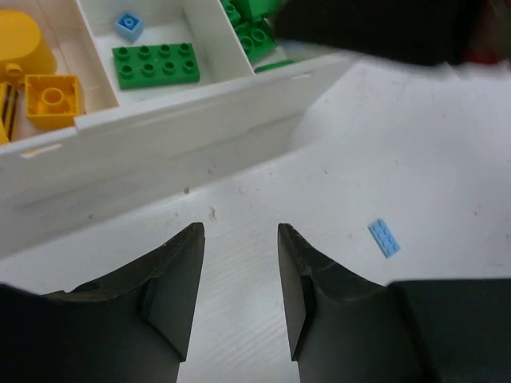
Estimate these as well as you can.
Operator: If a laser dot intended for the green brick at 165,64 fell on the light blue lego at 378,229, would the dot be off to the left or right of where it should be?
Robot: Right
Operator: If a person described the light blue lego at 378,229 as being to the left of the green brick at 165,64 here, did they get it right?
Robot: No
